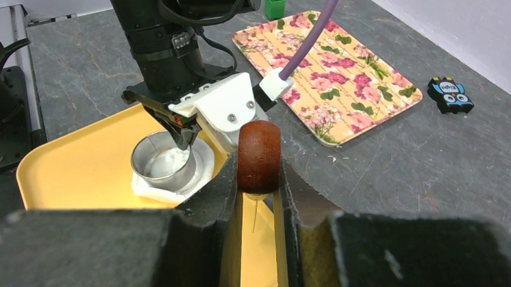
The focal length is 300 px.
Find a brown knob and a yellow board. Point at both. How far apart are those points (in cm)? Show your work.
Brown knob: pixel (260, 139), depth: about 10.3 cm
Yellow board: pixel (75, 172), depth: about 36.9 cm
Offset across the image: about 24.1 cm
Depth offset = 36.9 - 10.3 = 26.6 cm
Straight-line distance = sqrt(offset across the image^2 + depth offset^2) = sqrt(24.1^2 + 26.6^2) = 35.9 cm
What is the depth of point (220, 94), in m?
0.218
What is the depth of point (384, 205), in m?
0.371
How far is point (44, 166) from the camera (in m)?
0.371
